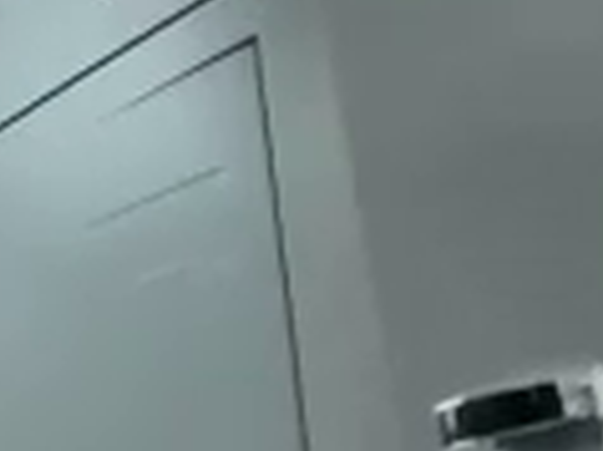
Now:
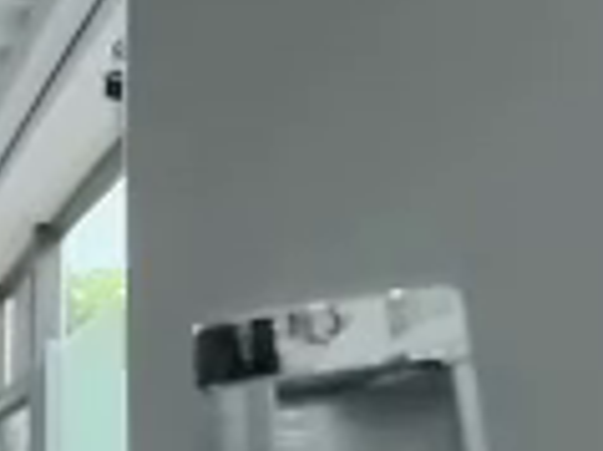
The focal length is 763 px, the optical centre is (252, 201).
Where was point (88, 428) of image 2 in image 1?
out of view
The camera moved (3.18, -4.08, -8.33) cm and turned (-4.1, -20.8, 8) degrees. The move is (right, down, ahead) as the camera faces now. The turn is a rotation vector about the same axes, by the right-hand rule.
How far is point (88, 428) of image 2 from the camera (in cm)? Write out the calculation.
Same point in image 1: out of view, so can't triangulate
Depth ≈ 270.9 cm
